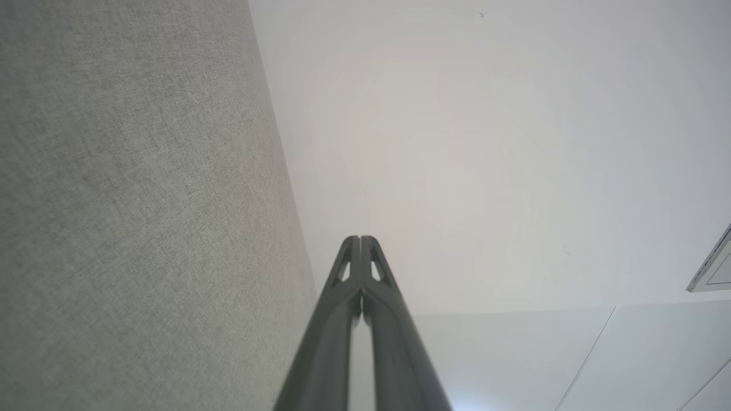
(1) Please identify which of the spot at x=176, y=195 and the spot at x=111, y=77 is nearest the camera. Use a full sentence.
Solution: Between the spot at x=176, y=195 and the spot at x=111, y=77, the one closer to the camera is the spot at x=111, y=77.
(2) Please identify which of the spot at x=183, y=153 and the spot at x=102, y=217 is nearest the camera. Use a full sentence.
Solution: Between the spot at x=183, y=153 and the spot at x=102, y=217, the one closer to the camera is the spot at x=102, y=217.
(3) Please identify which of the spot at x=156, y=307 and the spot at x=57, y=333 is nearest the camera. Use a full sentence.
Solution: Between the spot at x=156, y=307 and the spot at x=57, y=333, the one closer to the camera is the spot at x=57, y=333.
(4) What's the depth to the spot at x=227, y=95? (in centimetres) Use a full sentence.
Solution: The distance from the camera to the spot at x=227, y=95 is 22.4cm.
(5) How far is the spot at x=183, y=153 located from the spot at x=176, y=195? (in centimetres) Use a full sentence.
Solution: Measured in 3D, the distance from the spot at x=183, y=153 to the spot at x=176, y=195 is 2.7cm.
